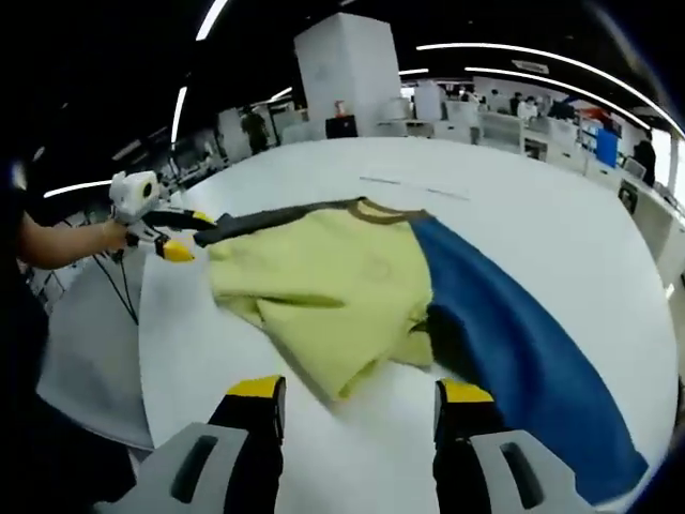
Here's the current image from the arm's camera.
Looking through the camera, point (324, 441) is about 12.5 cm away.
The scene depth at point (325, 388) is 13.5 cm.
From the viewpoint of this photo, point (213, 326) is 22.6 cm away.
The camera sees point (528, 157) at a depth of 56.8 cm.
Looking through the camera, point (469, 236) is about 27.3 cm away.
The distance from the camera to point (287, 343) is 16.9 cm.
The image puts point (420, 285) at a depth of 21.4 cm.
